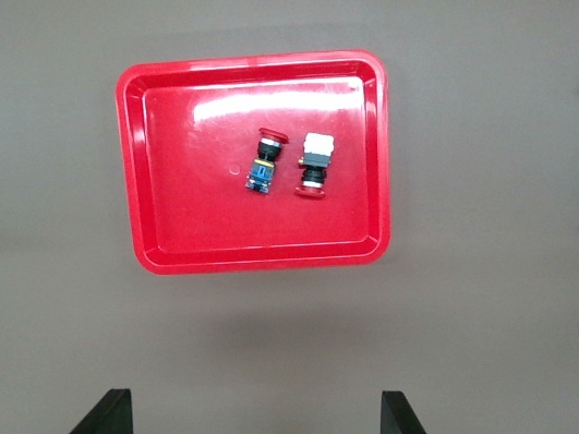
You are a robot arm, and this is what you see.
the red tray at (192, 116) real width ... 32.7 cm
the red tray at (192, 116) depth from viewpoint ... 54.3 cm
